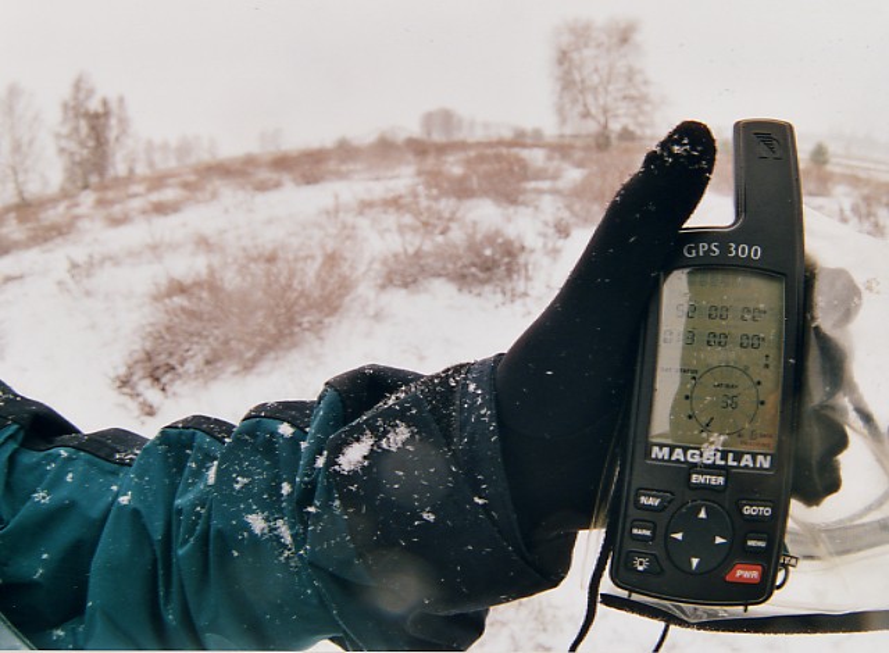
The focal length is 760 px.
Input: How broad is the directional arrow pad? Roughly is fine.
Output: That'd be about 2 cm.
Input: Give the true size of the handheld gps receiver along its longest axis. Roughly is fine.
Output: About 16 cm, I think.
Input: How far would I have to move to get from the black glove at (592, 348) to the directional arrow pad at (699, 536) in a straight line? Roughly is fine.
Output: My estimate is 7 cm.
Input: I'm wondering whether the gps device lcd screen is less wide than 2 cm. (yes/no)
Output: No
Input: how long the gps device lcd screen is? Roughly is fine.
Output: I make the gps device lcd screen about 6 cm.
Input: is the handheld gps receiver over 2.3 cm wide
(yes/no)
Output: Yes
